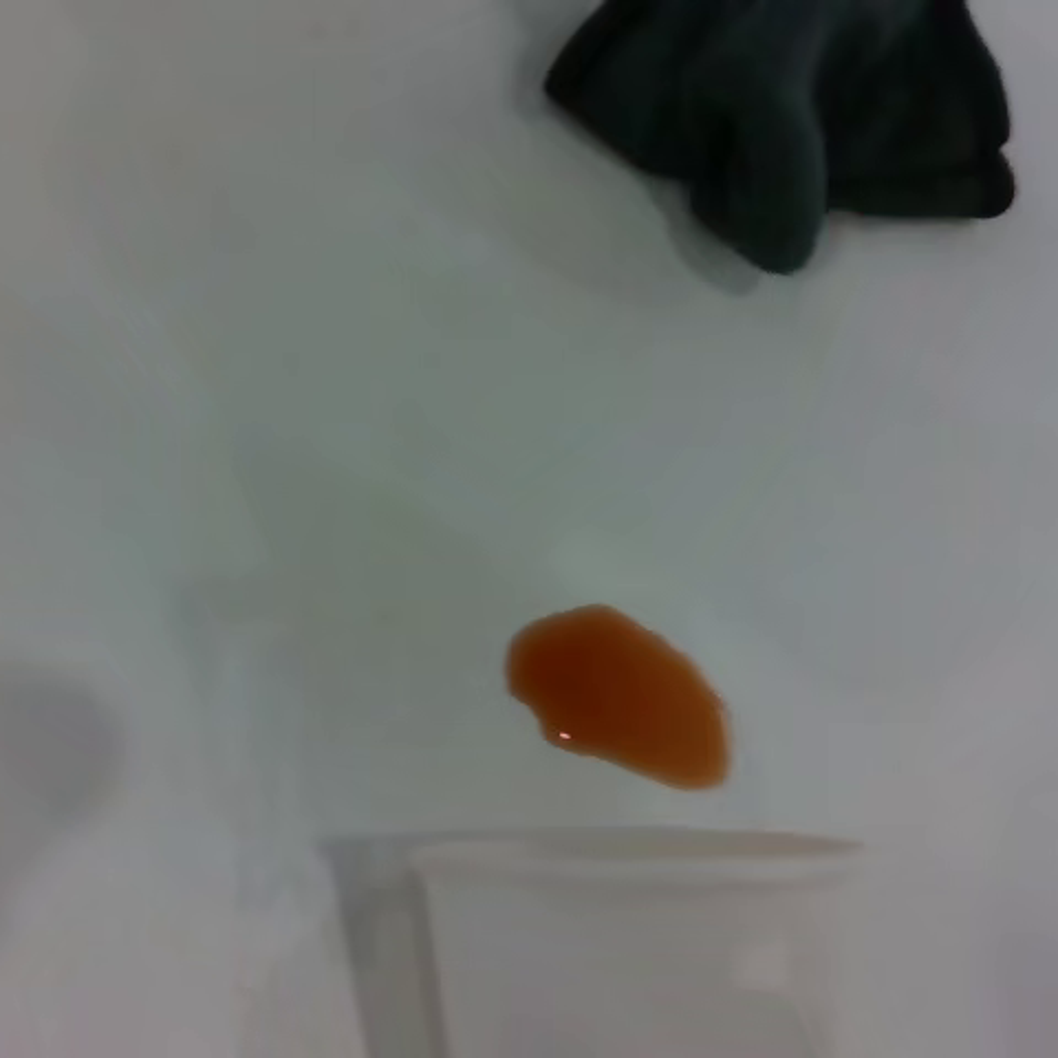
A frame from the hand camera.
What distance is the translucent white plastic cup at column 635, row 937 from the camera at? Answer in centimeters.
26 centimeters
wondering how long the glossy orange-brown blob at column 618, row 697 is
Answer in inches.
2 inches
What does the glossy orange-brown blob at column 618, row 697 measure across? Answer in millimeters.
29 millimeters
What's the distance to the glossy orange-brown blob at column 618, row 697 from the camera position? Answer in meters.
0.27 meters
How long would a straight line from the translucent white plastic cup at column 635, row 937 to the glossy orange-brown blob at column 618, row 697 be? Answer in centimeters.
5 centimeters
